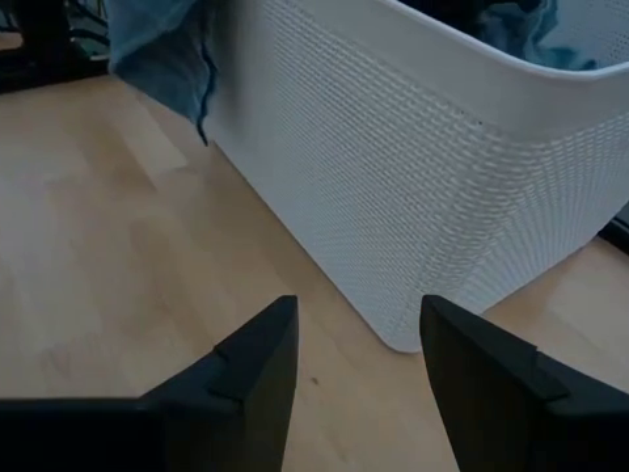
Camera distance of the spot at pixel (x=248, y=391)?
1) 6cm
2) 10cm
1
Give the depth of the spot at pixel (x=528, y=340) relative to the camera.
1) 72cm
2) 33cm
3) 15cm
4) 154cm
2
depth of the spot at pixel (x=88, y=232)
1) 60cm
2) 38cm
2
What's the depth of the spot at pixel (x=320, y=64) in this frame?
1) 24cm
2) 83cm
3) 44cm
1
Range to the spot at pixel (x=564, y=95)?
1) 29cm
2) 60cm
3) 14cm
4) 7cm
3
Which is the more faraway one, the spot at pixel (x=74, y=60) or the spot at pixel (x=233, y=357)?
1) the spot at pixel (x=74, y=60)
2) the spot at pixel (x=233, y=357)
1
Between the spot at pixel (x=564, y=95) and the spot at pixel (x=320, y=64), what's the distance?
1) 13cm
2) 26cm
3) 51cm
1
Could you work out the distance between the spot at pixel (x=233, y=357) and the spot at pixel (x=528, y=340)?
1) 60cm
2) 33cm
2
